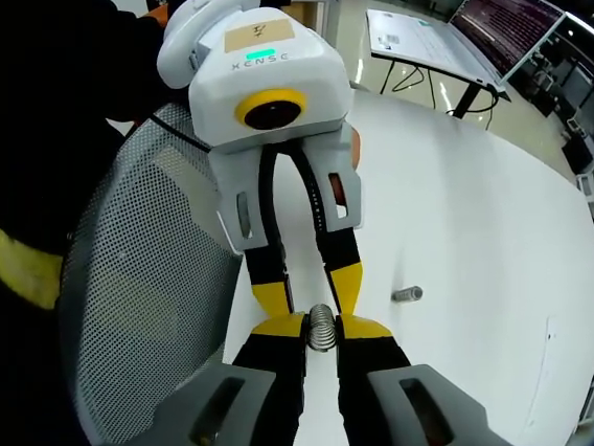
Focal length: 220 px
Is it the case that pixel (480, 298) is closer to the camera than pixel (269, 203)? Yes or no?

No

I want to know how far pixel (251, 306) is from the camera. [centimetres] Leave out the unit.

24.5

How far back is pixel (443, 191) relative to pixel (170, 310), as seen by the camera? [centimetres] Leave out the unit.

9.3

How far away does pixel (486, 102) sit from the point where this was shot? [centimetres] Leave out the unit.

144.6

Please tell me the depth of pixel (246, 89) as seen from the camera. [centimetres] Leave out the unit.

6.3

